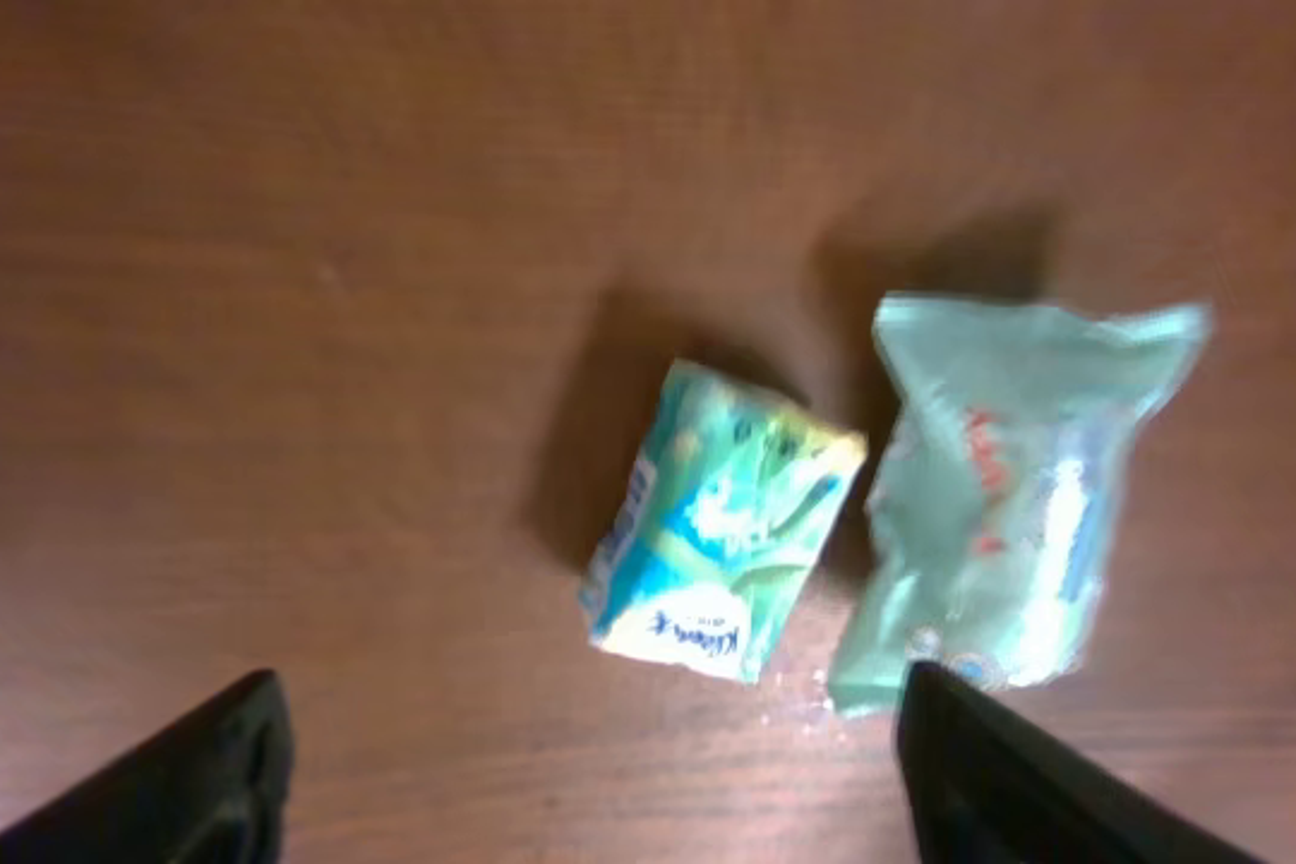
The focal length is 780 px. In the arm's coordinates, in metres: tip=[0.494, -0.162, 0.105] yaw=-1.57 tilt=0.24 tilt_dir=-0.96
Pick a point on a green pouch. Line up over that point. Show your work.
Green pouch: at (1033, 385)
Where the gripper would land: (508, 425)
Error right in the image ≈ 0.121 m
Error up in the image ≈ 0.017 m
Image right, in the arm's axes = (cos(yaw), sin(yaw)) = (cos(-1.57), sin(-1.57)) = (0.001, -1.000)
Image up, in the arm's axes = (-sin(yaw), cos(yaw)) = (1.000, 0.001)
Move = error right · image right + error up · image up = 0.121 · (0.001, -1.000) + 0.017 · (1.000, 0.001) = (0.017, -0.121) m
Goal = tip + move = (0.494, -0.162) + (0.017, -0.121) = (0.511, -0.283) m
Distance to move = √(0.017² + (-0.121)²) = 0.122 m
Lined up before moving (within 0.02 m)? 0.122 ≥ 0.02, so no
